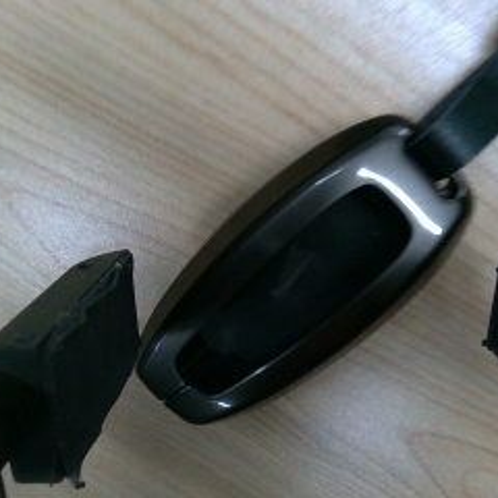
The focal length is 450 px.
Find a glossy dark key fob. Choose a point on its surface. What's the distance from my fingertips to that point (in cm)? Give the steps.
Where the fingertips would meet: at (308, 274), depth ~ 11.2 cm
Glossy dark key fob: at (324, 250), depth ~ 9.8 cm
Forward = object depth - fingertip depth = 9.8 - 11.2 = -1.4 cm
Right of the fingertips ~ 0.2 cm
Down from the fingertips ~ -0.6 cm
Straight-line distance = sqrt(forward**2 + right**2 + down**2) = sqrt((-1.4)**2 + 0.2**2 + (-0.6)**2) = 1.5 cm
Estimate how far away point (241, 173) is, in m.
0.111
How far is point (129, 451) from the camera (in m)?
0.135
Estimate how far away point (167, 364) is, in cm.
10.6
